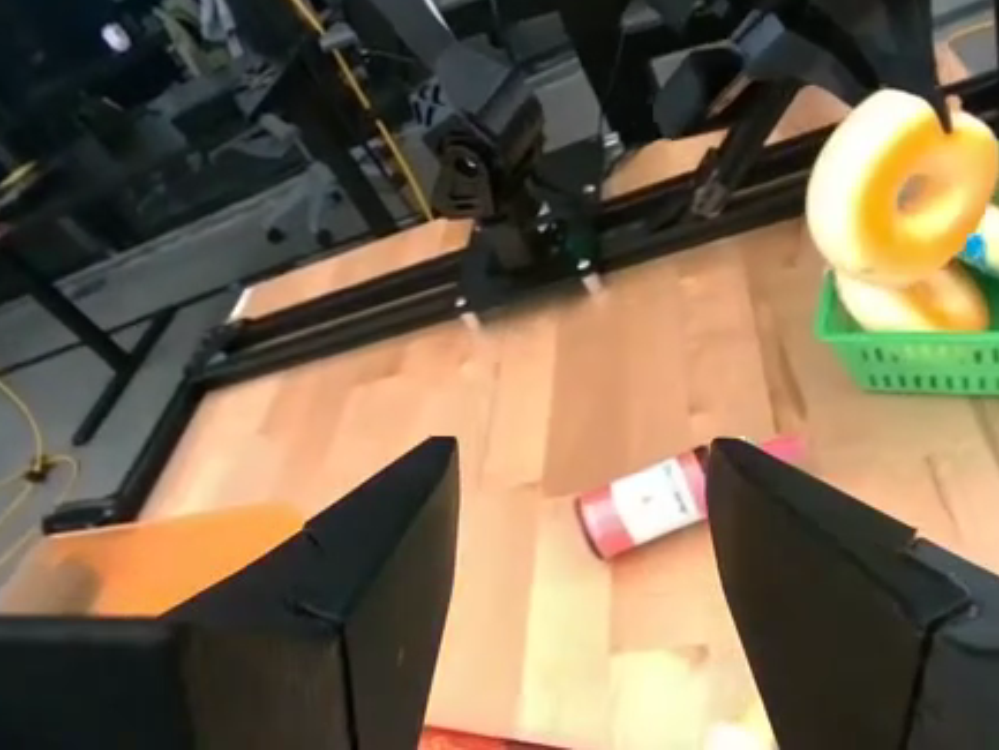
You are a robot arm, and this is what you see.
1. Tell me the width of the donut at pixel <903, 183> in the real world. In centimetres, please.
About 7.4 centimetres.
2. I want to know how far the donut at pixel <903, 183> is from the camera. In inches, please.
About 11.6 inches.
